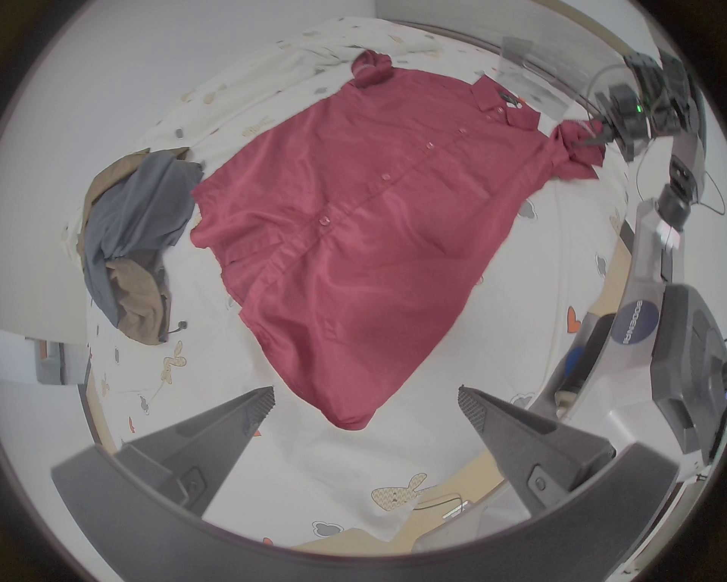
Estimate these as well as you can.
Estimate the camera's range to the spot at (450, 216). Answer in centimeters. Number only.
22.7
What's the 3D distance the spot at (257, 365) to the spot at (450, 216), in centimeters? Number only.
30.2
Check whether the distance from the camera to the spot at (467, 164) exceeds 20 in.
No.
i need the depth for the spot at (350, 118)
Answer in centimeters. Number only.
27.8
